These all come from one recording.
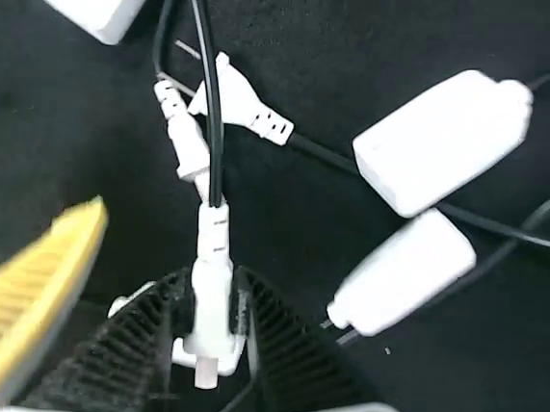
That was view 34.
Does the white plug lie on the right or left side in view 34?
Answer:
right
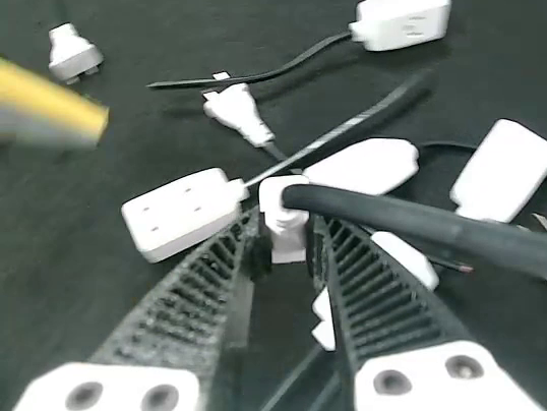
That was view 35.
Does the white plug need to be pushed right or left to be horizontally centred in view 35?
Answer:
right
